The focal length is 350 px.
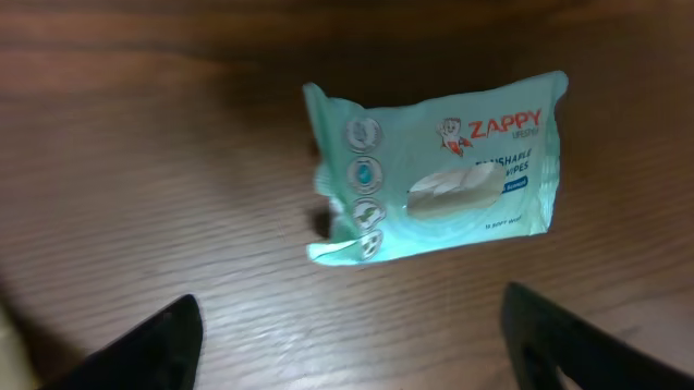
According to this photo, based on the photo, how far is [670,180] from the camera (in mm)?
205

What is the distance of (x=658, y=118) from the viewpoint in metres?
0.197

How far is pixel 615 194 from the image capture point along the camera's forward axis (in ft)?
0.651

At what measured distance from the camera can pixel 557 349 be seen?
7.6 centimetres

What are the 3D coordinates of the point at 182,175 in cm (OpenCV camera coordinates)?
(-7.1, -0.8, 15.2)

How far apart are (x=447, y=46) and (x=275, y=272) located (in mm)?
135

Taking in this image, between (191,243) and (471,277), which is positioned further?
(471,277)

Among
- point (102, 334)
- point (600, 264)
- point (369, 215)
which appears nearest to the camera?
point (369, 215)

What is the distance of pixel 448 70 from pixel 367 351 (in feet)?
0.479

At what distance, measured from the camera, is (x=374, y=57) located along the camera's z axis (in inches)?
6.37

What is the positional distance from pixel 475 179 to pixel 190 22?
0.134 metres

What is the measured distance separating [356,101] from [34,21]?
0.131 meters

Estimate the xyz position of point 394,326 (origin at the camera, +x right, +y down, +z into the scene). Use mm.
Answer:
(25, 68, 183)

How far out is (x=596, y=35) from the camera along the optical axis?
0.599 feet

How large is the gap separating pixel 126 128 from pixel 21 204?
52 mm

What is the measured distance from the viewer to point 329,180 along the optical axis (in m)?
0.140

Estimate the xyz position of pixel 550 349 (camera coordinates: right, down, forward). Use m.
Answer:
(0.045, 0.034, 0.078)

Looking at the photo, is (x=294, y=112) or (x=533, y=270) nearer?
(x=294, y=112)

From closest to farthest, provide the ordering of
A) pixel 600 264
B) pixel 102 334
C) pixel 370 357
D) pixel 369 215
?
1. pixel 369 215
2. pixel 102 334
3. pixel 370 357
4. pixel 600 264

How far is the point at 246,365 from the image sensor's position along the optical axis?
170 millimetres

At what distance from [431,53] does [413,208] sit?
0.079m

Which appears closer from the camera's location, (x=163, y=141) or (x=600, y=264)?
(x=163, y=141)

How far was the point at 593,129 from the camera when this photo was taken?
0.190m
